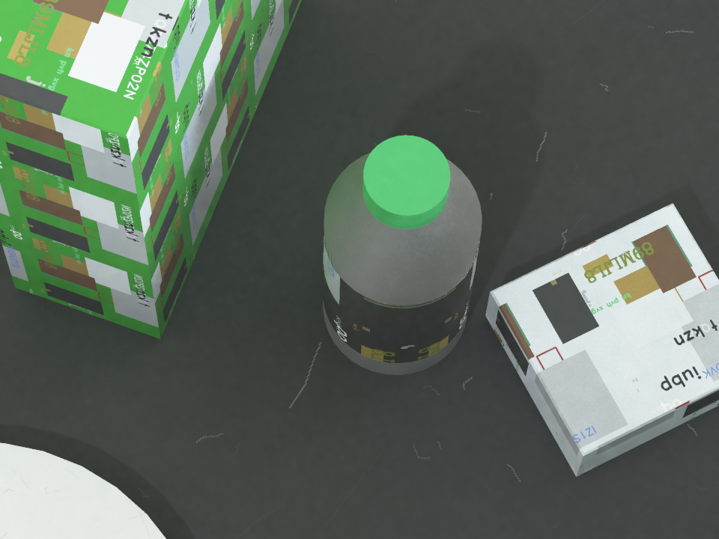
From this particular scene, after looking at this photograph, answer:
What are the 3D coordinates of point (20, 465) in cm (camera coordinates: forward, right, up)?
(100.0, -12.7, -7.3)

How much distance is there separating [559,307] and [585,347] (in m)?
0.02

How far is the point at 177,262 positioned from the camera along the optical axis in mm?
1019

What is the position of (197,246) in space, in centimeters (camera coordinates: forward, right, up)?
(104.9, -6.4, 0.9)

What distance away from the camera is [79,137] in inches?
34.20

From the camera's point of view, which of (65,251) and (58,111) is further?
(65,251)

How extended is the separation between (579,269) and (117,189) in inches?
8.16

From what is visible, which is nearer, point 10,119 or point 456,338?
point 10,119

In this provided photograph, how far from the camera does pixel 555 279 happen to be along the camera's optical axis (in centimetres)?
102.0

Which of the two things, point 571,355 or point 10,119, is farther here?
point 571,355

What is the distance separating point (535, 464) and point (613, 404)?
0.04 meters

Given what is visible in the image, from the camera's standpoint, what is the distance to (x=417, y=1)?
109.3cm

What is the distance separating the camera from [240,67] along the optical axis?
3.302 ft

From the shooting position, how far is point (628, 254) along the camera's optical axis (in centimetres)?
102.4

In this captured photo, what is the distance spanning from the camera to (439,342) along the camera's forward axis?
101.5 cm

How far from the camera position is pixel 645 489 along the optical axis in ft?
3.35

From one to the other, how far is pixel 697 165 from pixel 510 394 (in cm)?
12.3
